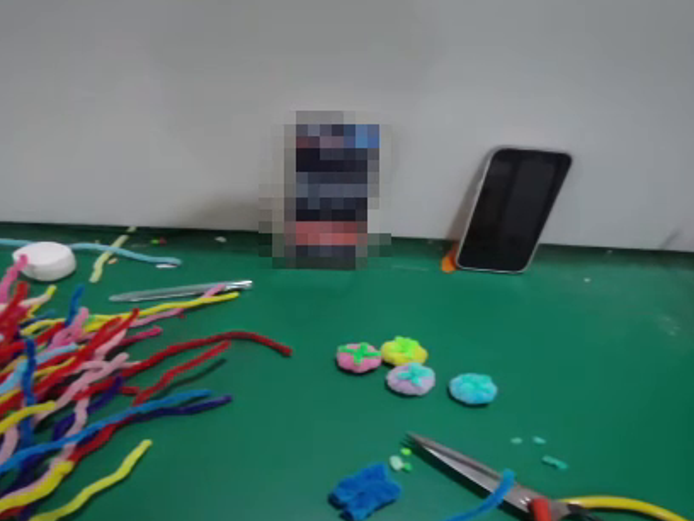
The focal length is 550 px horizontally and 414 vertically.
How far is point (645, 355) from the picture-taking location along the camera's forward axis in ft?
1.500

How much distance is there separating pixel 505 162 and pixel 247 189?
0.751ft

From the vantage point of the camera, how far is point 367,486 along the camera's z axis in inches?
11.60

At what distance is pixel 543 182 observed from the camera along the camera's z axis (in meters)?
0.526

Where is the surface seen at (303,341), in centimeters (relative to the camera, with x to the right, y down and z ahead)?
(-3.5, 8.4, 42.6)

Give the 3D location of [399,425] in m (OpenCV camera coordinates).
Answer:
(0.036, 0.146, 0.351)

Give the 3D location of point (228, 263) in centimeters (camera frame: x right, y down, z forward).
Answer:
(-11.4, 0.4, 53.0)

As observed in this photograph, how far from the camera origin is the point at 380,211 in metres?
0.541

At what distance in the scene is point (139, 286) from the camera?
48.0 centimetres

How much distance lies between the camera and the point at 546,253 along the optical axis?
0.617 meters

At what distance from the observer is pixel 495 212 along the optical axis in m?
0.541

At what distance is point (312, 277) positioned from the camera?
0.525 meters

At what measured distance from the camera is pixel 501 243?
55.1 cm
